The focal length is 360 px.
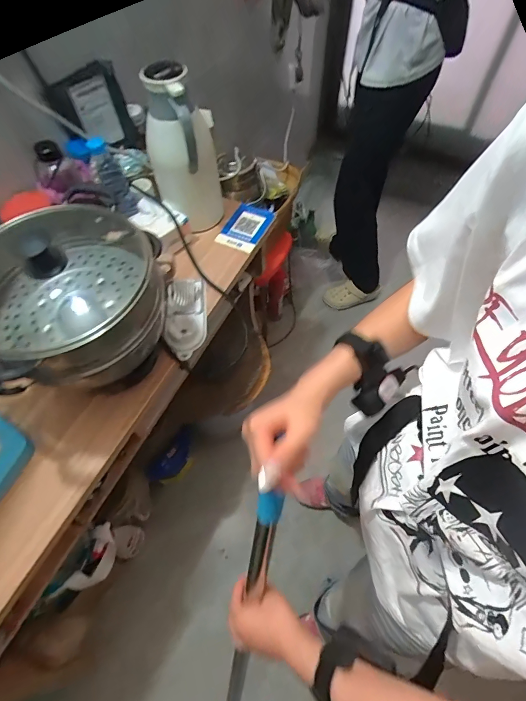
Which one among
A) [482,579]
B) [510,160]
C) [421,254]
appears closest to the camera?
[510,160]

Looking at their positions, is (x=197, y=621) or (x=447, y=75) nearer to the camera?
(x=197, y=621)

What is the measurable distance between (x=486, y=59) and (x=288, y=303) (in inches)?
47.61

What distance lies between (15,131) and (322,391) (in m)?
0.71

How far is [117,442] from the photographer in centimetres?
62.8

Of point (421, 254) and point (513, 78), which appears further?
point (513, 78)

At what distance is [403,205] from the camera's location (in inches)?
64.64

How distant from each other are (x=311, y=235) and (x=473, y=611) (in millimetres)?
1549

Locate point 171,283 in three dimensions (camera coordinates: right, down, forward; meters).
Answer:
(-0.192, -0.139, 0.750)

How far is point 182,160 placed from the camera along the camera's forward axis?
74.2 centimetres

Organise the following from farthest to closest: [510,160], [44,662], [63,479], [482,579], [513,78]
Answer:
[513,78], [44,662], [63,479], [482,579], [510,160]

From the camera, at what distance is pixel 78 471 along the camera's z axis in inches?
23.66

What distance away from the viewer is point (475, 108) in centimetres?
155.8

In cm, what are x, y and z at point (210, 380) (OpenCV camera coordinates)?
(-14.7, 8.3, 100.7)

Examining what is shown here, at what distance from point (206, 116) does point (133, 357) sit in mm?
705

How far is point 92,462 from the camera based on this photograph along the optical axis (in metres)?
0.61

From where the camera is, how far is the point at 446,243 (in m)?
0.32

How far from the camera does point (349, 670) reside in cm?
35.2

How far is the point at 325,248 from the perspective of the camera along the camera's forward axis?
1.69 meters

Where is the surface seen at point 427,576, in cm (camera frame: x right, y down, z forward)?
(16.5, 22.7, 36.1)

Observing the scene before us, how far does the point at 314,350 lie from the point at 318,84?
124.3 cm

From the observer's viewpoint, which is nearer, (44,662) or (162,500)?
(44,662)

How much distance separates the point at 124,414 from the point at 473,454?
0.58 m
